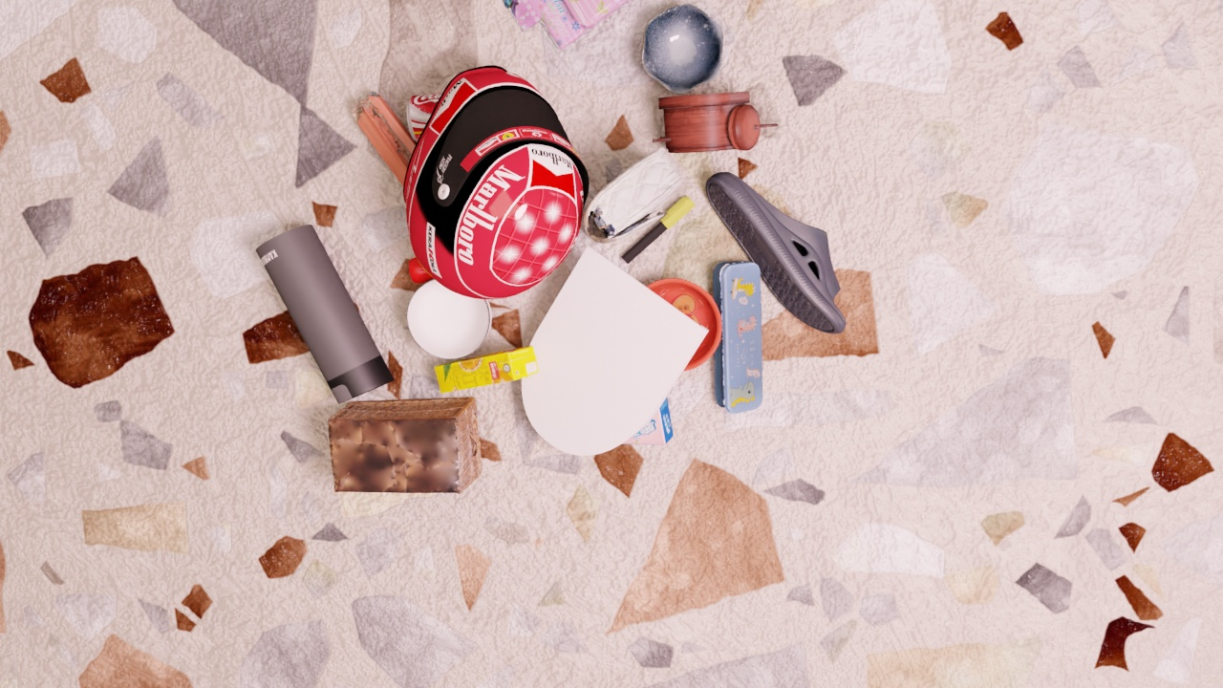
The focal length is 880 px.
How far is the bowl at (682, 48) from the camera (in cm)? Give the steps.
Opposite edges: (682, 4), (682, 93)
Actual size across the line of sight ≈ 11.7 cm
Size in pixels = 93 - 4 = 89 px
Depth = focal length × actual size / size in pixels = 880 × 11.7 / 89 = 115.7 cm
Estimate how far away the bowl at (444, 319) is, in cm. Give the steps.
Opposite edges: (407, 307), (485, 338)
Actual size across the line of sight ≈ 11.5 cm
Size in pixels = √((485 - 407)² + (338 - 307)²) = 84 px
Depth = focal length × actual size / size in pixels = 880 × 11.5 / 84 = 120.5 cm
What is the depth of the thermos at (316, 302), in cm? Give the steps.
Opposite edges: (282, 233), (366, 392)
Actual size across the line of sight ≈ 24.8 cm
Size in pixels = √((366 - 282)² + (392 - 233)²) = 180 px
Depth = focal length × actual size / size in pixels = 880 × 24.8 / 180 = 121.2 cm
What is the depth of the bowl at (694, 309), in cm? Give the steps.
Opposite edges: (662, 278), (701, 364)
Actual size across the line of sight ≈ 12.9 cm
Size in pixels = √((701 - 662)² + (364 - 278)²) = 94 px
Depth = focal length × actual size / size in pixels = 880 × 12.9 / 94 = 120.8 cm
